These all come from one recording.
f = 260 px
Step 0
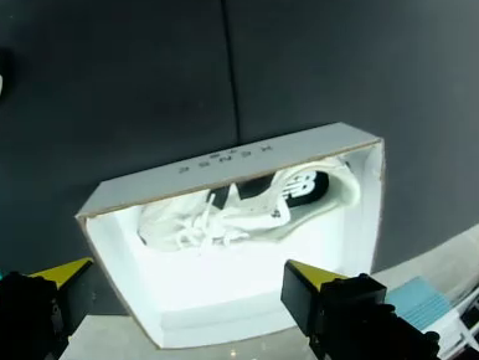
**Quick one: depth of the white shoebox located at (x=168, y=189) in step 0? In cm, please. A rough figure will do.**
Around 29 centimeters.

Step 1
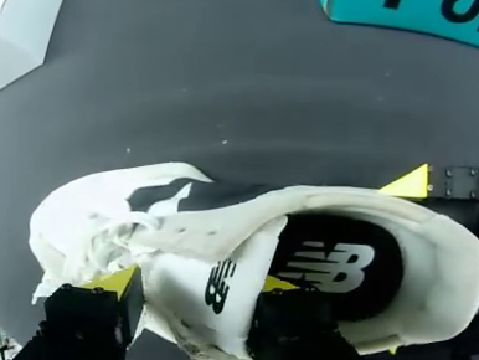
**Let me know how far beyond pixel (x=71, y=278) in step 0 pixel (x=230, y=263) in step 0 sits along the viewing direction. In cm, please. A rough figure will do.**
Pixel (x=230, y=263) in step 0 is farther by 34 centimeters.

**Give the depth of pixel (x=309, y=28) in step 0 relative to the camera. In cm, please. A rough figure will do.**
Its depth is about 32 centimeters.

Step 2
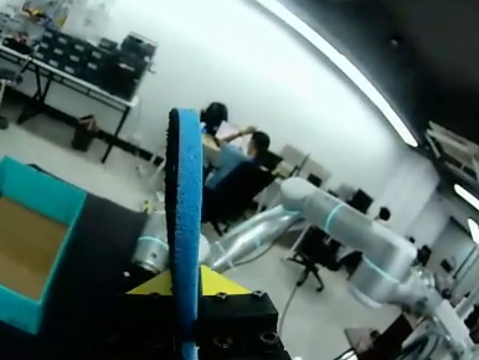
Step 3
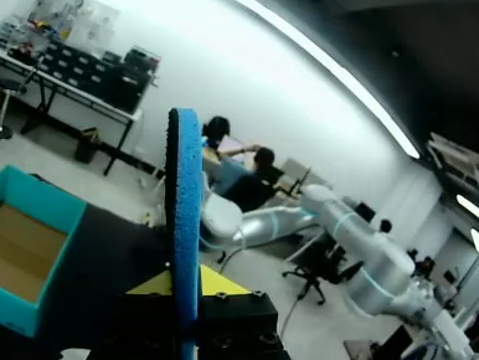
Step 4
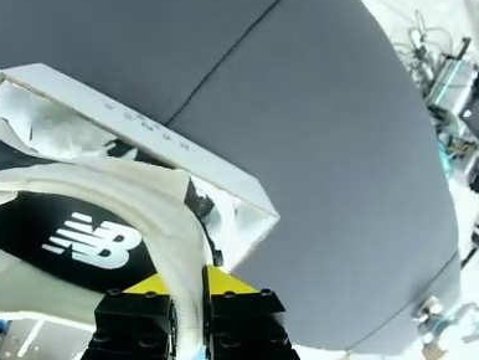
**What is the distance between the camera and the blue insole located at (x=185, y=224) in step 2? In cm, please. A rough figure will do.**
I'd say 7 centimeters.

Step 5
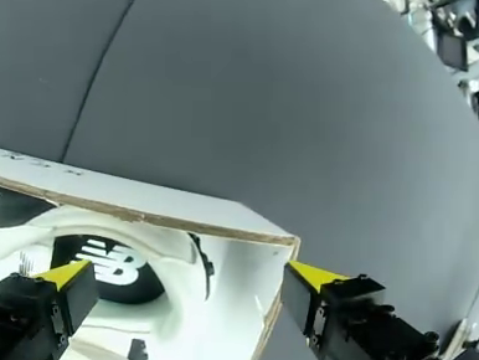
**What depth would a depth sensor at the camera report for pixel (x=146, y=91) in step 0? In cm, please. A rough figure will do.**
31 centimeters or so.

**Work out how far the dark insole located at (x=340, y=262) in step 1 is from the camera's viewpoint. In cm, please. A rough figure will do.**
About 14 centimeters from the camera.

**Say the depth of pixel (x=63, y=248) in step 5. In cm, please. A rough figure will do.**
Roughly 15 centimeters from the viewpoint.

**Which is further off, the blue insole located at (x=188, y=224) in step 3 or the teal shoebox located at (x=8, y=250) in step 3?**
The teal shoebox is the farther one.

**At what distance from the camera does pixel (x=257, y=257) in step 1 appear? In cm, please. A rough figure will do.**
I'd say 9 centimeters.

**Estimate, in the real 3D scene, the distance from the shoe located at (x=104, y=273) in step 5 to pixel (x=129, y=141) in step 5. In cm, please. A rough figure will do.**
Just about 11 centimeters.

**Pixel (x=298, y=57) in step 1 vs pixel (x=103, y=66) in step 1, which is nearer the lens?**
Pixel (x=298, y=57) in step 1 is nearer.

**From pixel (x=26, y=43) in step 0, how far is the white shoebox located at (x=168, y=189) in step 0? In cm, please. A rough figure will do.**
roughly 31 centimeters

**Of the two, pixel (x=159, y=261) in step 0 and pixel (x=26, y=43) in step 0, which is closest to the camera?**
Pixel (x=26, y=43) in step 0 is closest.

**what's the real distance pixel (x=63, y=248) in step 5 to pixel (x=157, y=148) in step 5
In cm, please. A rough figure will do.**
About 11 centimeters, straight-line.

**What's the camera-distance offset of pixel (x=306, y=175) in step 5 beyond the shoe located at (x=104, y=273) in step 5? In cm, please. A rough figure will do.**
Roughly 9 centimeters.

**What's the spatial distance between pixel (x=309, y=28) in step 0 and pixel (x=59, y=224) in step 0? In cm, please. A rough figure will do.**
That's roughly 50 centimeters.

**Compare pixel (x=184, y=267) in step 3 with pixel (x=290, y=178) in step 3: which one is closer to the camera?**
That would be pixel (x=184, y=267) in step 3.

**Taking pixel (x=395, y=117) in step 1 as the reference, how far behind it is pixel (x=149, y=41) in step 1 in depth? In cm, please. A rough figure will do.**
About 4 centimeters.

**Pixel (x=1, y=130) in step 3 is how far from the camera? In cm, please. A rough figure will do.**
It's about 182 centimeters away.

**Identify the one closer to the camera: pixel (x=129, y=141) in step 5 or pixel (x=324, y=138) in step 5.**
I'd say pixel (x=129, y=141) in step 5.

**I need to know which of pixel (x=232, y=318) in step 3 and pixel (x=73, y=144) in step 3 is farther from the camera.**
I'd go with pixel (x=73, y=144) in step 3.

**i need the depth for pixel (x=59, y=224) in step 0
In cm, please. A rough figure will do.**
Approximately 36 centimeters.

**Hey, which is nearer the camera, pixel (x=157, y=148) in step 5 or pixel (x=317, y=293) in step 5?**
Pretty sure it's pixel (x=317, y=293) in step 5.

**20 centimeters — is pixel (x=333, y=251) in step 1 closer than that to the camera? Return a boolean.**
True

